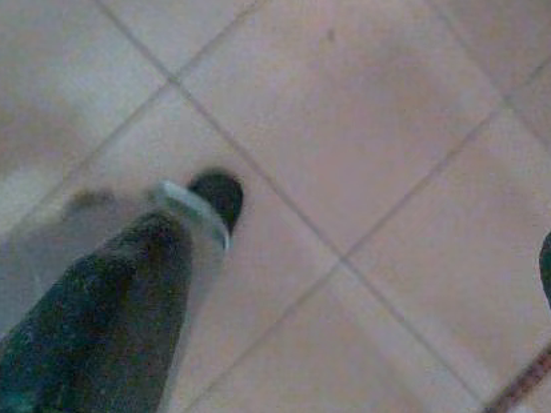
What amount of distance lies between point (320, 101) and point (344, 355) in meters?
0.326

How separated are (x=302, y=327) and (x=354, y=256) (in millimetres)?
113

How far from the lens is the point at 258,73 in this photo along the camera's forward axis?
0.629m

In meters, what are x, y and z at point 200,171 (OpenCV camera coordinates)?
(-0.086, -0.041, 0.637)

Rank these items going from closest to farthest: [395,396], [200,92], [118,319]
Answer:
[118,319] < [200,92] < [395,396]

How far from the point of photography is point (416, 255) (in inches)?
26.94

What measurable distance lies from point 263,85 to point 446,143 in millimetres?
236

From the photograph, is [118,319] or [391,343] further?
[391,343]

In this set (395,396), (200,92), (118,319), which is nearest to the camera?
(118,319)

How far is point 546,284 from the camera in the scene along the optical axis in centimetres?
9.6

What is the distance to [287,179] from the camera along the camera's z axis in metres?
0.660

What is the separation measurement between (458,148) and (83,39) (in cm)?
45.8

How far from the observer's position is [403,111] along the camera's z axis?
0.644m

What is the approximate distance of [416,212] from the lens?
0.678 m

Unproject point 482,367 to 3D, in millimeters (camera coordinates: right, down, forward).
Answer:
(282, 219, 709)

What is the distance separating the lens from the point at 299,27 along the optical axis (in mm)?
624

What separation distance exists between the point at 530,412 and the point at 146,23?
717mm

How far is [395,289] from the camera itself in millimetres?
688

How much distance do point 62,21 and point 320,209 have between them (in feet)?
1.181

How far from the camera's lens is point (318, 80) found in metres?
0.635

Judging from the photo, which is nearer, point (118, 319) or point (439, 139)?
point (118, 319)

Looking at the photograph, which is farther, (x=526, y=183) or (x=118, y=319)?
(x=526, y=183)

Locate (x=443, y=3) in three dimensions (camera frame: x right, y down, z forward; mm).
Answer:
(200, -242, 626)
